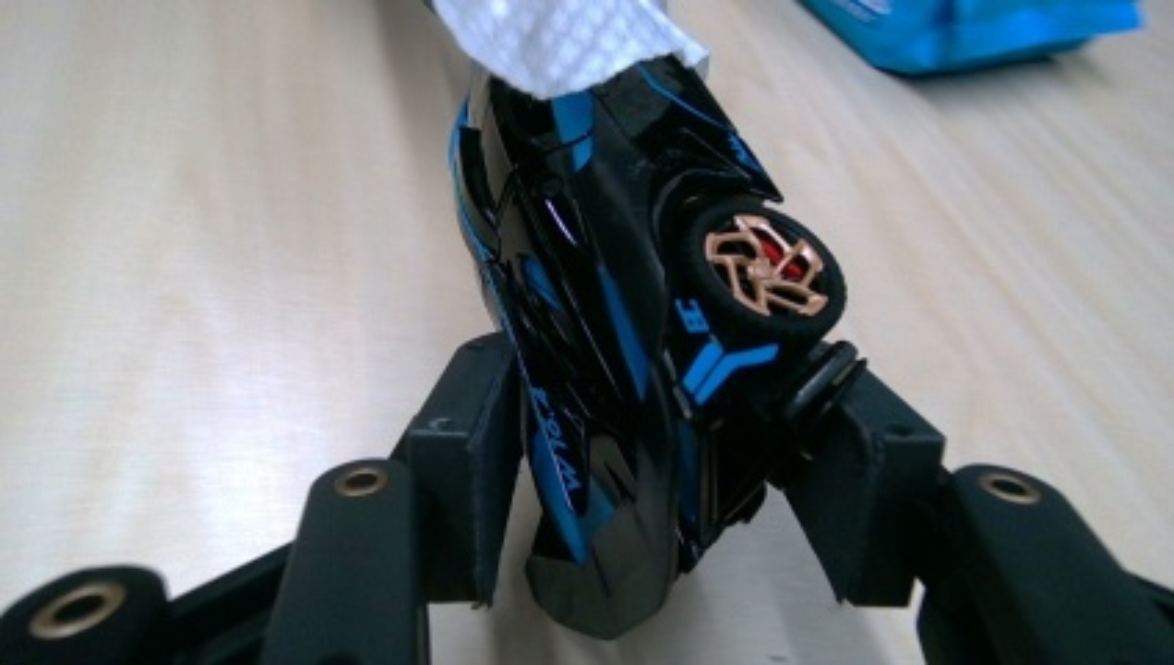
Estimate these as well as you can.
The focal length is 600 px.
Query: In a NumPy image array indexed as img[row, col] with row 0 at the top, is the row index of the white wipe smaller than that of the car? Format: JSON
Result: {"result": "yes"}
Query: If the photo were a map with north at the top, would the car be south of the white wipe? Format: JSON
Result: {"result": "yes"}
